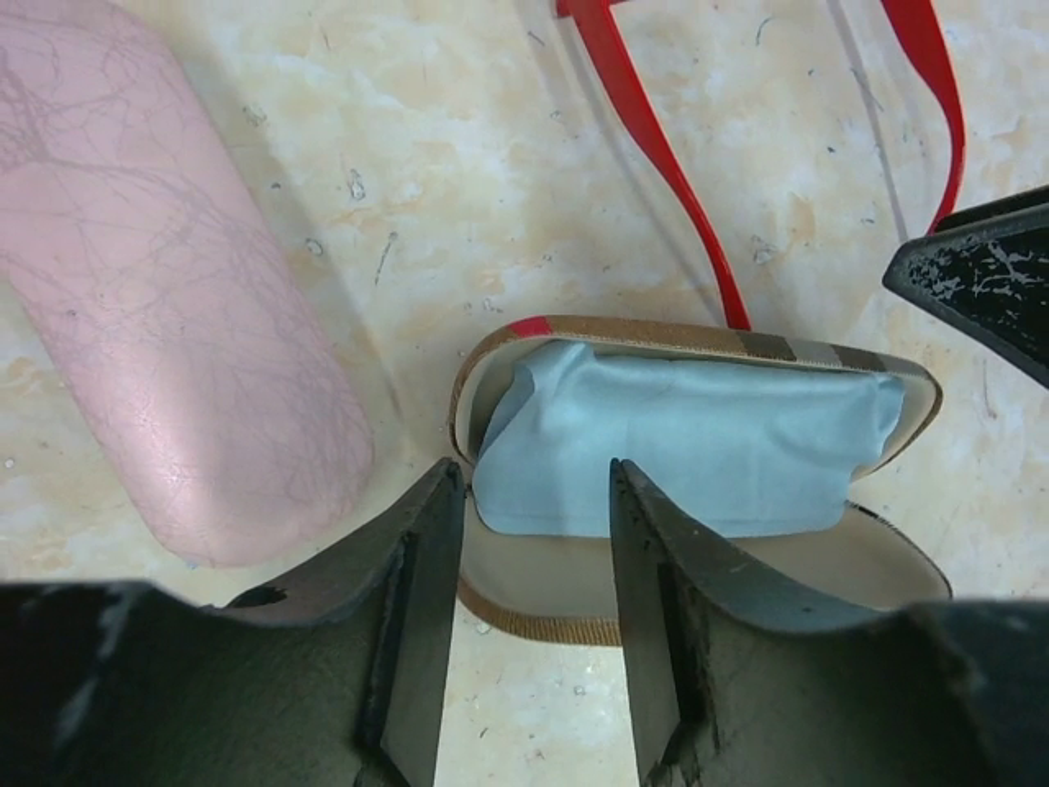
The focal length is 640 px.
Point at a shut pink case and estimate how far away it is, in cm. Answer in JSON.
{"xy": [181, 310], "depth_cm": 15.5}
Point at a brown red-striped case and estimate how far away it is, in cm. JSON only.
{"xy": [541, 615], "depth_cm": 16.0}
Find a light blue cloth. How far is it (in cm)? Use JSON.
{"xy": [689, 435], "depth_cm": 19.8}
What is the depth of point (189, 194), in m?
0.162
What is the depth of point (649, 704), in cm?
10.2
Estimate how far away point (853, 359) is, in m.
0.190
